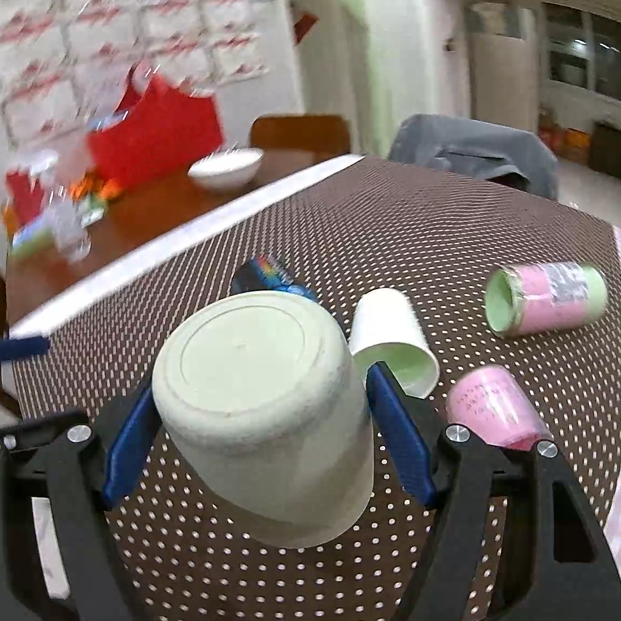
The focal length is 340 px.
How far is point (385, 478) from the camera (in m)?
0.192
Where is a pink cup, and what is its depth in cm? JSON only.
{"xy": [486, 401], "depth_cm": 16.7}
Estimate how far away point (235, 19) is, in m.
1.105
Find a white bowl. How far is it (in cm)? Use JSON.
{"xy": [238, 170], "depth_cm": 66.8}
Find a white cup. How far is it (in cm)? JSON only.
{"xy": [260, 393], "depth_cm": 7.9}
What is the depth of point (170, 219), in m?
0.628
